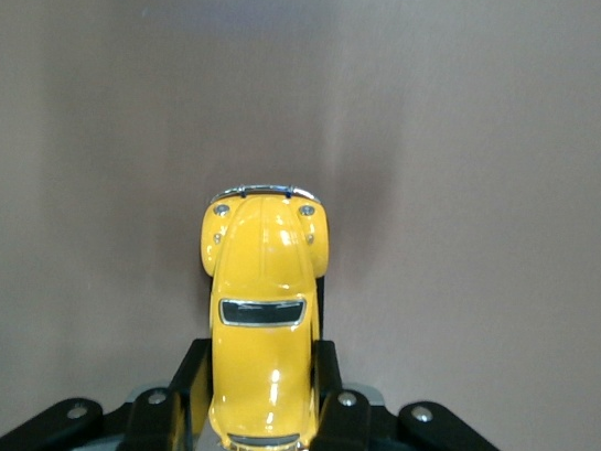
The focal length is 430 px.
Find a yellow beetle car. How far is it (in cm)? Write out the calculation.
Position in the image: (265, 319)
Opposite edges: (211, 322), (319, 322)
Apparent size = 319 − 211 = 108 px
Physical size ≈ 3.7 cm
Depth = focal length × physical size ÷ apparent size = 430 × 3.7 ÷ 108 = 14.7 cm
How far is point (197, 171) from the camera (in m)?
0.16
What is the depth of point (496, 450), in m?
0.10
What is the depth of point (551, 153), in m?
0.17
